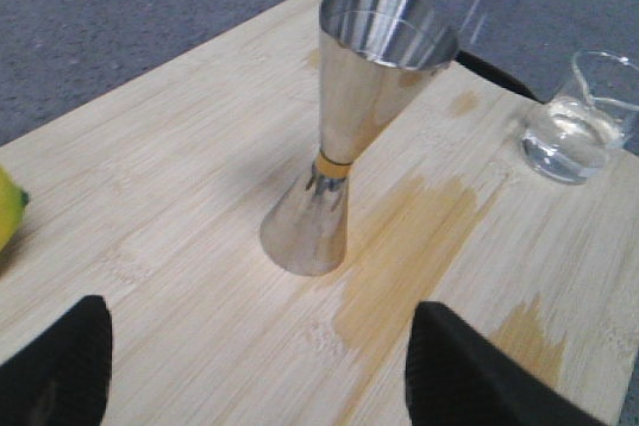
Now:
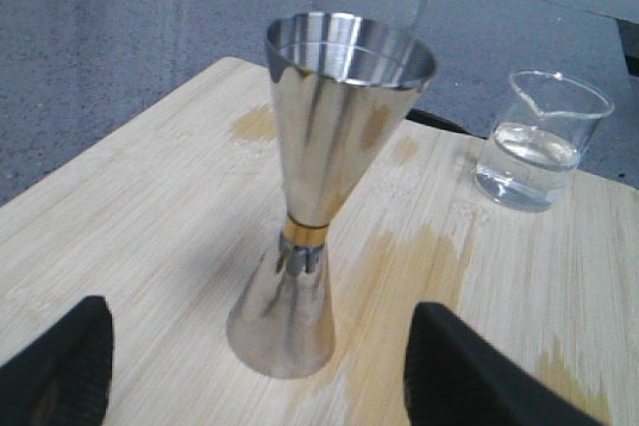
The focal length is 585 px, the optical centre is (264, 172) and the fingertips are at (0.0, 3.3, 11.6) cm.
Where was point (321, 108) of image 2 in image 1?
[353, 77]
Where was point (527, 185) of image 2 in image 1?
[570, 158]
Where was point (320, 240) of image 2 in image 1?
[343, 175]
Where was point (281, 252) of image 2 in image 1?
[311, 177]
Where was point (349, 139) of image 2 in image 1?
[373, 105]
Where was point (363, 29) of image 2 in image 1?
[408, 5]
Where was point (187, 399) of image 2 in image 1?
[219, 270]
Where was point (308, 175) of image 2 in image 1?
[338, 124]
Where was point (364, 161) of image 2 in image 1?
[384, 123]
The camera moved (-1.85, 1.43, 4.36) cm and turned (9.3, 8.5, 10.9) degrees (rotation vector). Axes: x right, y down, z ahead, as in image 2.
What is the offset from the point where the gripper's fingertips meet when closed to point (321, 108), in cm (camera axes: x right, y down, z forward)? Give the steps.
Same point in image 1: (353, 77)
Lens distortion: small
With the camera's turn undone = (353, 77) rotated by (-9.3, -8.5, -10.9) degrees = (255, 166)
Disparity in x = 255 - 321 = -66 px
Pixels from centre = 255 - 264 = -9 px
Depth = (focal length * move right - pixels from centre * move ahead) / disparity = (585 * (-1.85) - (-9) * 4.36) / (-66) = (-1082.25 - (-39.24)) / (-66) = -1043.01 / (-66) = 15.8 cm
Right of the camera = (x - centre x) * depth / focal length = (321 - 264) * 15.8 / 585 = 1.5 cm
Down from the camera = (y - centre y) * depth / focal length = (108 - 172) * 15.8 / 585 = -1.7 cm
Offset = (right, down, depth) - fingertips = (1.5, -1.7, 15.8) - (0.0, 3.3, 11.6) = (1.5, -5.0, 4.2) cm
Would closing now pinch that exact spot? no
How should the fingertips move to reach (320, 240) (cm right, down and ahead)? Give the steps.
Same point in image 1: (343, 175)
Lens distortion: small
With the camera's turn undone = (343, 175) rotated by (-9.3, -8.5, -10.9) degrees = (265, 263)
Disparity in x = 265 - 320 = -55 px
Pixels from centre = 265 - 264 = 1 px
Depth = (focal length * move right - pixels from centre * move ahead) / disparity = (585 * (-1.85) - 1 * 4.36) / (-55) = (-1082.25 - 4.36) / (-55) = -1086.61 / (-55) = 19.8 cm
Right of the camera = (x - centre x) * depth / focal length = (320 - 264) * 19.8 / 585 = 1.9 cm
Down from the camera = (y - centre y) * depth / focal length = (240 - 172) * 19.8 / 585 = 2.3 cm
Offset = (right, down, depth) - fingertips = (1.9, 2.3, 19.8) - (0.0, 3.3, 11.6) = (1.9, -1.0, 8.2) cm
Would closing now pinch that exact spot? no
